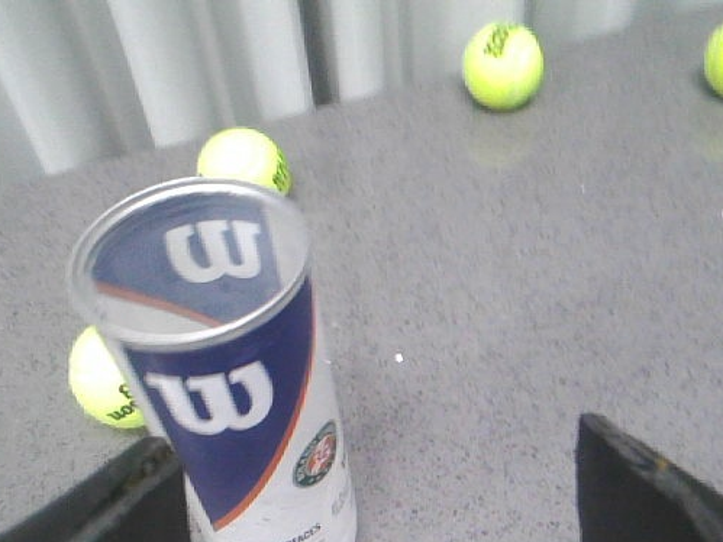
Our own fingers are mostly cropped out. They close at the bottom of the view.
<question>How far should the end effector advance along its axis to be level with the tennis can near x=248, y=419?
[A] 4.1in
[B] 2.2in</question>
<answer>[A] 4.1in</answer>
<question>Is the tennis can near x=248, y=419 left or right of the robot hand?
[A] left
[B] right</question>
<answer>[A] left</answer>
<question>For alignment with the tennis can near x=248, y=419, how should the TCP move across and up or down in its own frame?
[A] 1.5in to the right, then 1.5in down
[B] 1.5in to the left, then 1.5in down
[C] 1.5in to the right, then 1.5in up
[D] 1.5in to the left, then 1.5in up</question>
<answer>[B] 1.5in to the left, then 1.5in down</answer>
